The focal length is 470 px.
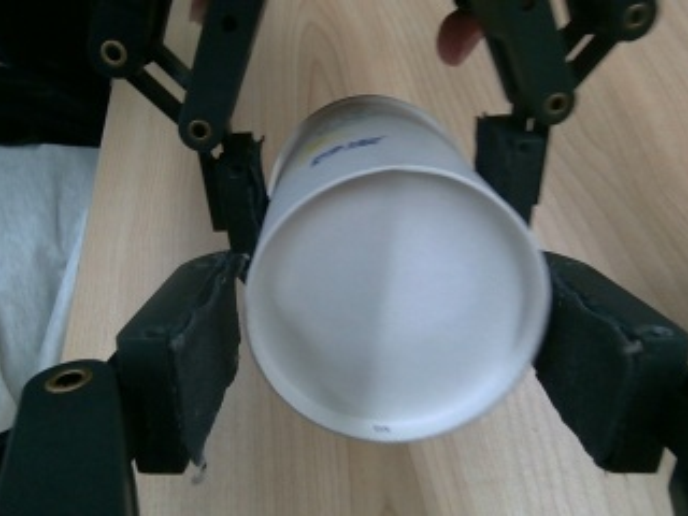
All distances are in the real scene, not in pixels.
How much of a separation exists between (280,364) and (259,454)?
0.108m

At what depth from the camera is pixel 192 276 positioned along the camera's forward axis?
0.084m

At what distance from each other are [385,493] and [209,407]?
10.7cm

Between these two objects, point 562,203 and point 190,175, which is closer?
point 562,203

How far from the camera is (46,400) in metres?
0.061

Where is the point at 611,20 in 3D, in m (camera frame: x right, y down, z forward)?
(0.058, -0.052, 0.101)

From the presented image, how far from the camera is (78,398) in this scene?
0.061 m

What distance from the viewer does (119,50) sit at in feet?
0.323

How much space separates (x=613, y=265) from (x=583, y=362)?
0.141 meters

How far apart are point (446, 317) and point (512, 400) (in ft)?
0.372

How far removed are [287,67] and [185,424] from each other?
0.815 ft

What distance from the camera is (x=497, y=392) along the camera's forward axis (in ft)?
0.259

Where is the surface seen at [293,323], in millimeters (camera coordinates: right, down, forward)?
(-8, 11, 77)

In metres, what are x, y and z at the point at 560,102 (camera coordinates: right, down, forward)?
(0.047, -0.034, 0.101)

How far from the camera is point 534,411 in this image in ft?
0.553

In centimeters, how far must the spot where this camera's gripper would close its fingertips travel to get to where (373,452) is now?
8.2

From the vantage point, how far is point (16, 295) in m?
0.219

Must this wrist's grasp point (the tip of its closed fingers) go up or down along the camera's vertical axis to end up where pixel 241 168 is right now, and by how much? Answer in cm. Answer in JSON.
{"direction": "up", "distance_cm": 2.9}

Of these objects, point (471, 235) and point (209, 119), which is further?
point (209, 119)

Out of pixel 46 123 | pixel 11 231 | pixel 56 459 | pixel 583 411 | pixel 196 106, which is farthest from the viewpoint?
pixel 46 123

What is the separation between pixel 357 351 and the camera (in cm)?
7.8

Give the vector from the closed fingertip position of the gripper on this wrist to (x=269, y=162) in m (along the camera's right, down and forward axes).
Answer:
(-0.046, -0.058, 0.128)

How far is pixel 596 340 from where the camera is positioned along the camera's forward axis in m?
0.071

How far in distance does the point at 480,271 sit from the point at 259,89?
0.754 ft

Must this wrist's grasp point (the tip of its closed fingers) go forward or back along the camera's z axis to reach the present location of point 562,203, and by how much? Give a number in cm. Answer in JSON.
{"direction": "forward", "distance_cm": 9.9}

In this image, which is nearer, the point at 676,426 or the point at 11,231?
the point at 676,426

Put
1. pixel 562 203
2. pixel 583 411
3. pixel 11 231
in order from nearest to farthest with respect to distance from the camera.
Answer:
1. pixel 583 411
2. pixel 562 203
3. pixel 11 231
